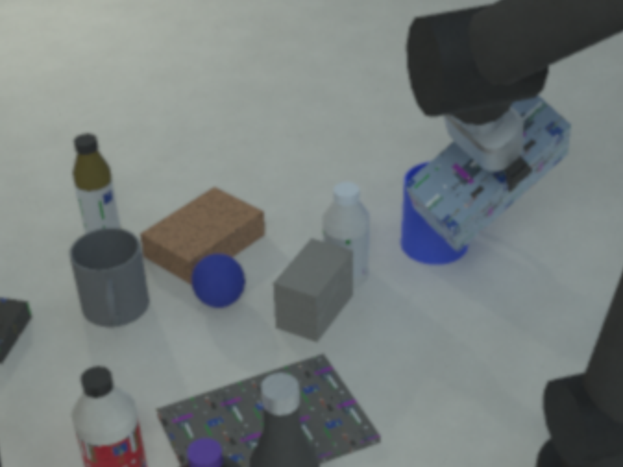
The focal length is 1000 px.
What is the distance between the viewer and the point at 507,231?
1327 millimetres

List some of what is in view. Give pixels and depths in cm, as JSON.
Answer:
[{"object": "bottle", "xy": [93, 185], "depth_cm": 125.8}, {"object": "mug", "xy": [115, 287], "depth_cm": 115.7}]

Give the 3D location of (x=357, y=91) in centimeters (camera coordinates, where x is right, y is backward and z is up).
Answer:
(7.2, -162.9, 22.6)

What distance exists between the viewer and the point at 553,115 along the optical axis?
1053mm

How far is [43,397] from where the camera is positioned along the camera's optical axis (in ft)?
3.606

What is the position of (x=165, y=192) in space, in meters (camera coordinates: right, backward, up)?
(-0.208, -1.417, 0.058)

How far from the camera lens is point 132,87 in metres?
1.664

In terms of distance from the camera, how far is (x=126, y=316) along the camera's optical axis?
1189 millimetres

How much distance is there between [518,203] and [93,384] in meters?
0.692

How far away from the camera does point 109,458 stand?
0.938m

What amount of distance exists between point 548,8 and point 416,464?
1.624ft

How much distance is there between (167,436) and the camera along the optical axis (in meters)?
1.050

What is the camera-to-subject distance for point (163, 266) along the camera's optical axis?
127.6 centimetres
